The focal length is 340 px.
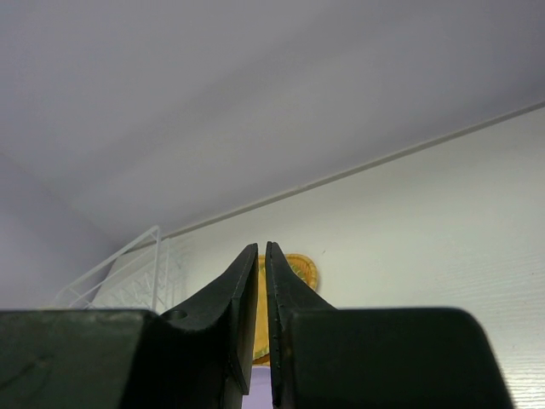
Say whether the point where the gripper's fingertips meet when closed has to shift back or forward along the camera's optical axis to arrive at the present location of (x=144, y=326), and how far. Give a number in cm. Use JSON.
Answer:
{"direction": "back", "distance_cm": 10.9}

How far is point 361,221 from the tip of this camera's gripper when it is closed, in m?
0.45

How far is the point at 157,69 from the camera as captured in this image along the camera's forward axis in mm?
623

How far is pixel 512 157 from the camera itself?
495 mm

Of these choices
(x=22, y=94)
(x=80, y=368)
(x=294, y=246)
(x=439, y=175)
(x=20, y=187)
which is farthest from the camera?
(x=20, y=187)

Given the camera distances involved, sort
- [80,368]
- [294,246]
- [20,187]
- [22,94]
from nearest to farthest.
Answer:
1. [80,368]
2. [294,246]
3. [22,94]
4. [20,187]

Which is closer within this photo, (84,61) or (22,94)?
(84,61)

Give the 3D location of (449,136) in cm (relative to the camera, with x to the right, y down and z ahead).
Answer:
(31.6, -12.7, 60.3)

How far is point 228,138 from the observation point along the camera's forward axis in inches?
27.84

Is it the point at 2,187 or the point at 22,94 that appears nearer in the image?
the point at 22,94

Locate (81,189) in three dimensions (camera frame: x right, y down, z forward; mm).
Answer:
(-515, -47, 892)

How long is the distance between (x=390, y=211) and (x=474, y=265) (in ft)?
0.53

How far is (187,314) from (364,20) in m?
0.56

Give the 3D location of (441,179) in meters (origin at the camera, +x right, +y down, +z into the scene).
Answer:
(0.270, -0.045, 0.540)

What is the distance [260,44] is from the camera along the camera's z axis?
22.25 inches

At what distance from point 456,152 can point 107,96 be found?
2.197 feet

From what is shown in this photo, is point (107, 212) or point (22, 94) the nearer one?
point (22, 94)

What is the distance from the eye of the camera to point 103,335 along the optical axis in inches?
1.48

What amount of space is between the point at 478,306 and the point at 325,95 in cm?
41.5

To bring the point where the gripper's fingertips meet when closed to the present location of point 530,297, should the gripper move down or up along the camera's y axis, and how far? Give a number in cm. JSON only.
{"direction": "down", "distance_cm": 7.8}

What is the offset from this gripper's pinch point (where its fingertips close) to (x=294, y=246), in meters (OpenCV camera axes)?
(0.042, 0.053, 0.469)

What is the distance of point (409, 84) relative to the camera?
57.4 centimetres

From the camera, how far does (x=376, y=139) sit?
0.66 meters

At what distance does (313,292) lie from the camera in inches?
3.63

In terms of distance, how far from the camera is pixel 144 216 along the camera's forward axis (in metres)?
0.93

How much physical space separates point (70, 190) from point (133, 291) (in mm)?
336

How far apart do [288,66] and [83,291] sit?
0.79 meters
